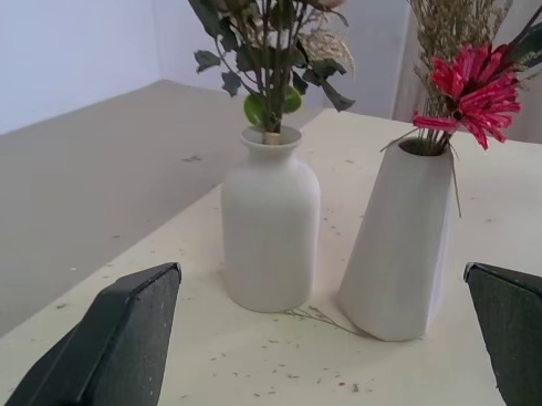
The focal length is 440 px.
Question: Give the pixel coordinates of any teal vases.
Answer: I can't see the teal vases here.

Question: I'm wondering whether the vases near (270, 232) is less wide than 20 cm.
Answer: Yep.

